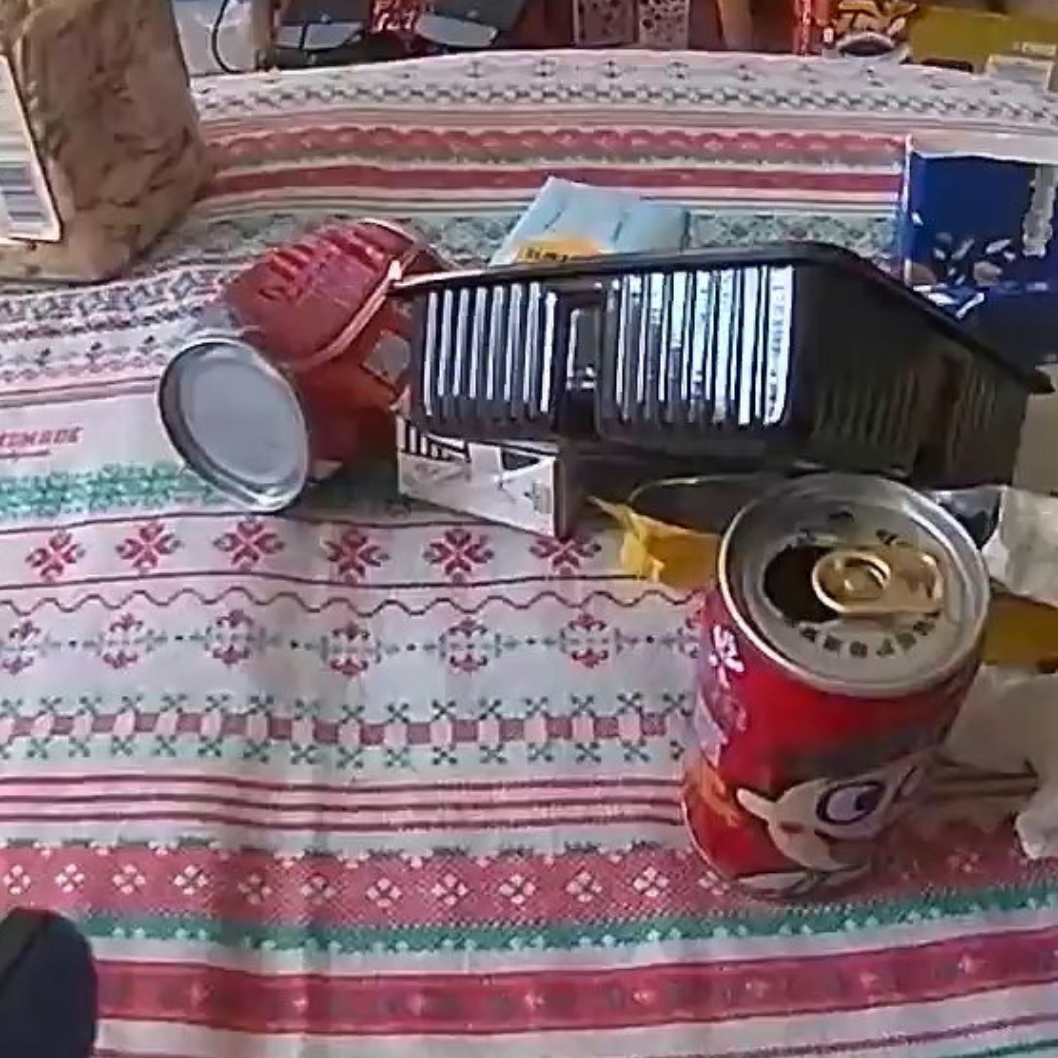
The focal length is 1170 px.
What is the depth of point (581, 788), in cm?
26.6
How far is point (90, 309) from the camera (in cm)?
37.0
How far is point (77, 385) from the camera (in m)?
0.345
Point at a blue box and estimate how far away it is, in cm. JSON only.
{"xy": [1028, 233], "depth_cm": 36.0}
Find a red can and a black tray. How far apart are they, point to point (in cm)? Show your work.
Red can: at (847, 602), depth ≈ 19.7 cm
Black tray: at (752, 352), depth ≈ 19.0 cm
Difference across the image ≈ 4.5 cm
Depth difference = 19.7 − 19.0 = 0.7 cm
Total distance = √(difference across the image² + depth difference²) = √(4.5² + 0.7²) = 4.6 cm
